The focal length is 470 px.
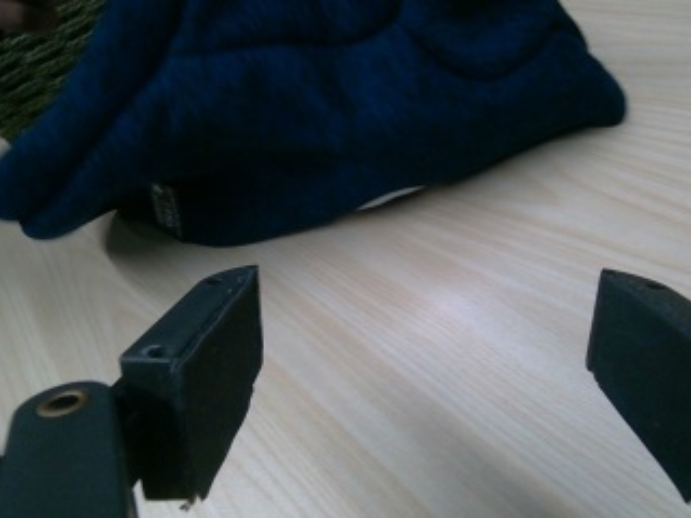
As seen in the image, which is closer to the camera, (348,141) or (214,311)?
(214,311)

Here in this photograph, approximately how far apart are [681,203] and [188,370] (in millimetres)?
197

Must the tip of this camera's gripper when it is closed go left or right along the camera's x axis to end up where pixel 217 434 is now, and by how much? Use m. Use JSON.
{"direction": "left", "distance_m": 0.038}

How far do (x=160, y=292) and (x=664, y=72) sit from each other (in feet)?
0.942

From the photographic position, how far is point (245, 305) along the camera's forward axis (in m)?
0.092

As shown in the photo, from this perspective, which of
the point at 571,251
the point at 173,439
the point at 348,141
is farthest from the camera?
the point at 348,141

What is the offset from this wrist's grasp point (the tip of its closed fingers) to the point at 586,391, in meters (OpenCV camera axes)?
(0.062, 0.035, 0.036)

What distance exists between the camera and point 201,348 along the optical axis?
0.240ft

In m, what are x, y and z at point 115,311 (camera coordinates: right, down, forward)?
(-0.119, 0.028, 0.251)

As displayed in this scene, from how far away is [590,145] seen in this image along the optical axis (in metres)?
0.217

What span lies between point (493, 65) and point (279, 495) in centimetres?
19.5

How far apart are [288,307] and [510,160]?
13.0 centimetres

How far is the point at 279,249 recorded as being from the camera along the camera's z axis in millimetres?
241

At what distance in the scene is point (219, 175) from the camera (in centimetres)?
24.2

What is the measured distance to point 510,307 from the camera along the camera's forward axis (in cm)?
17.7

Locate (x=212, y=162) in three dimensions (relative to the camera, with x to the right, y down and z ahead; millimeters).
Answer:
(-63, -46, 229)

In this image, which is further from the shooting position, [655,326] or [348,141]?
[348,141]

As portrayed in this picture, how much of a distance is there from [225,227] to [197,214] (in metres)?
0.018

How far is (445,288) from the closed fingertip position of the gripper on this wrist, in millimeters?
85

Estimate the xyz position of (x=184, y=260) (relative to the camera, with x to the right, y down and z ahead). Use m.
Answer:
(-0.087, 0.001, 0.261)

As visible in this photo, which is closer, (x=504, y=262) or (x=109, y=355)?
(x=504, y=262)

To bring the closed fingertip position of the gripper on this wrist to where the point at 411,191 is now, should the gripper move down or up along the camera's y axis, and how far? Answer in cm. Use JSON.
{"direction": "up", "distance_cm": 4.3}

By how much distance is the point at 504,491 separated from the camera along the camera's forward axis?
0.454 feet

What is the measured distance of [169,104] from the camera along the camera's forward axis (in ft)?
0.669

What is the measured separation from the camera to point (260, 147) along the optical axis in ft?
0.733

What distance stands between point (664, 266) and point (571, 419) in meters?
0.071

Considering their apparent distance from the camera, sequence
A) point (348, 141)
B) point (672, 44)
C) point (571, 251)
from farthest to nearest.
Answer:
point (672, 44)
point (348, 141)
point (571, 251)
